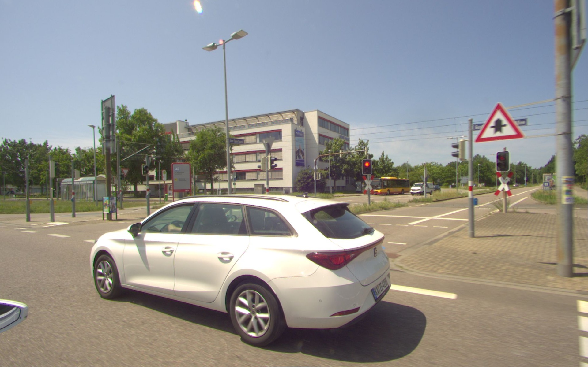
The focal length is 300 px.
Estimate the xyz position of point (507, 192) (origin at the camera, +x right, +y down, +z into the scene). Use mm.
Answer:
(10839, 162, 15287)

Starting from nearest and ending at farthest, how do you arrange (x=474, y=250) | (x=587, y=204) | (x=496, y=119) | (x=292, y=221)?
(x=292, y=221) → (x=496, y=119) → (x=474, y=250) → (x=587, y=204)

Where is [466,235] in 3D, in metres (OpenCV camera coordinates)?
(5.49, 1.43, 9.60)

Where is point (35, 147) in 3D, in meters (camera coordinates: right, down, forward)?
(-60.68, -9.37, 70.64)

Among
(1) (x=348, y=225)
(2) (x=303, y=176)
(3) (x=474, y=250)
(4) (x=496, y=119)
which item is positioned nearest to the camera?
(1) (x=348, y=225)

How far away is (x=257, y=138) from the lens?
5403cm

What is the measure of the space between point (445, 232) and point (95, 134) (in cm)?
2811

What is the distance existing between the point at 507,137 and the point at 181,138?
6388 centimetres

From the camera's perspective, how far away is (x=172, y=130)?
5867cm

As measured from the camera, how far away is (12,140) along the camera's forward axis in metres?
68.9

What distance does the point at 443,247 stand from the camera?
7.94m

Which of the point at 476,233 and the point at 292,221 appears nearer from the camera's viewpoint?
the point at 292,221

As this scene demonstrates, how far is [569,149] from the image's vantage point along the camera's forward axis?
5095mm

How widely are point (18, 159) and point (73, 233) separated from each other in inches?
3054

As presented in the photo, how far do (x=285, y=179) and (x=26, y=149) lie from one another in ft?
209

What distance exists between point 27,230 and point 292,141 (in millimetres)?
41040

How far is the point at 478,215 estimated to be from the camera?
15.7 metres

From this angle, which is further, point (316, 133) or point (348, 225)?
point (316, 133)

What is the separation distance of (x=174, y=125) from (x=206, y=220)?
68.5 meters

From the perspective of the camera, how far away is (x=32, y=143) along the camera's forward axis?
7068 centimetres

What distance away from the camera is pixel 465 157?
9.25 m

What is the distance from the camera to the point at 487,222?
12.1 meters

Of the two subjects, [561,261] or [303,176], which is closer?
[561,261]
